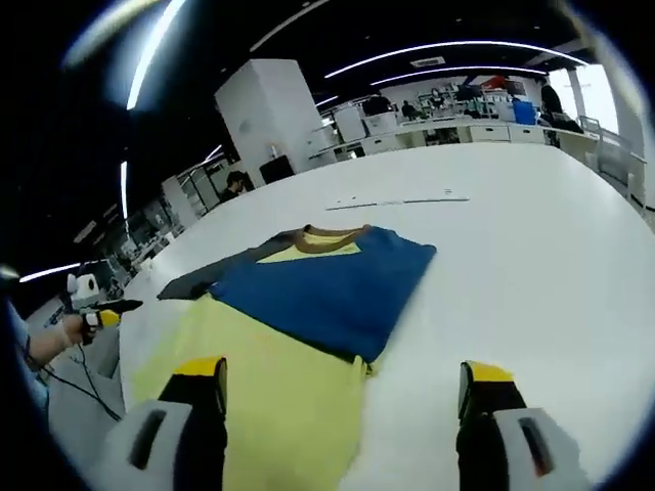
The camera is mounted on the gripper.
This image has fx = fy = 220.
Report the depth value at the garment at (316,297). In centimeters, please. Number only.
22.0
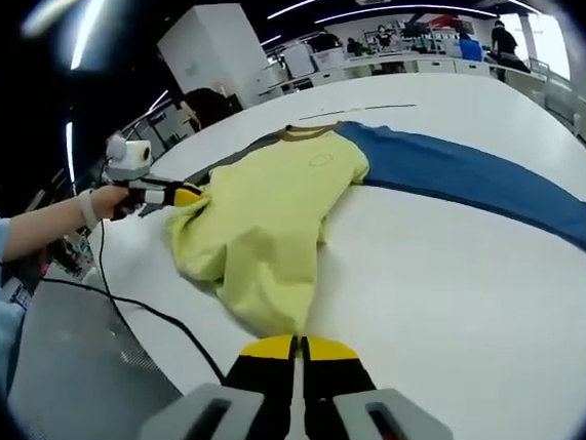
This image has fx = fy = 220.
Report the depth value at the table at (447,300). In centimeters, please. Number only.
10.4
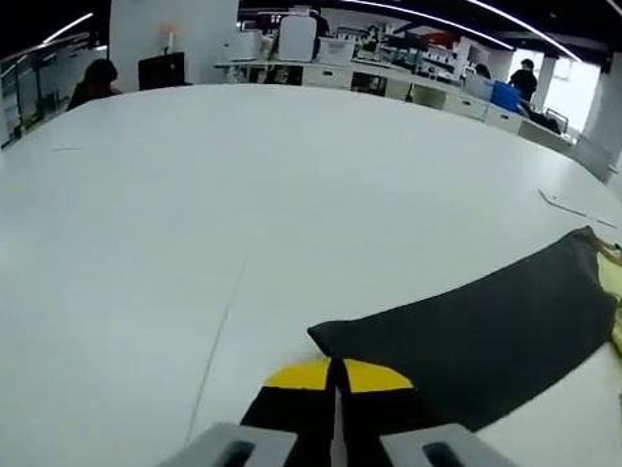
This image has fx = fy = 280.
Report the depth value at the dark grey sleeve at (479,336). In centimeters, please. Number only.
15.6
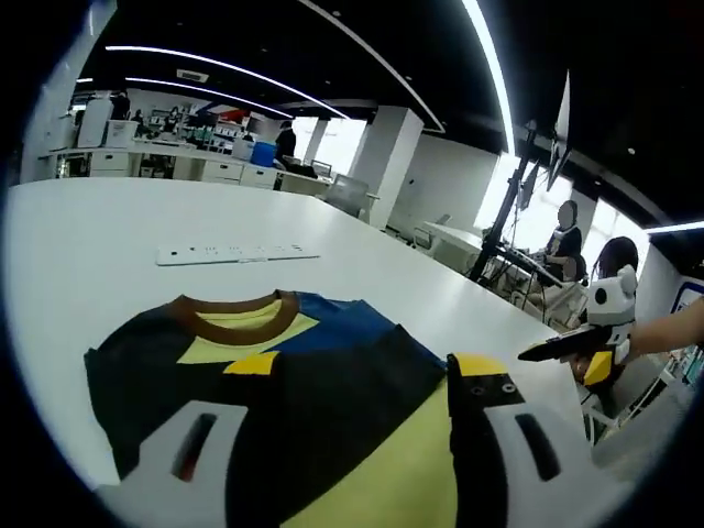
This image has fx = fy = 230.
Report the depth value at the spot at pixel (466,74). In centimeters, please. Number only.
213.7
